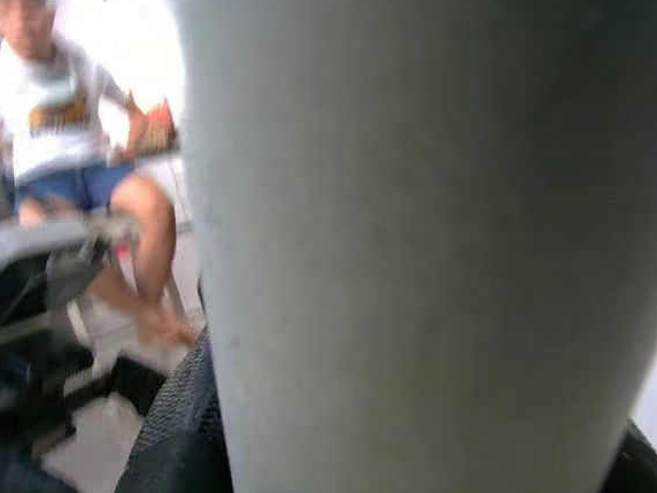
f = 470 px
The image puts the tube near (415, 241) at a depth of 42 mm.
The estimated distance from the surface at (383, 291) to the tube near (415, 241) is 6 mm.
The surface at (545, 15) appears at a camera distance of 35 mm.
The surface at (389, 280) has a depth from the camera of 44 mm.
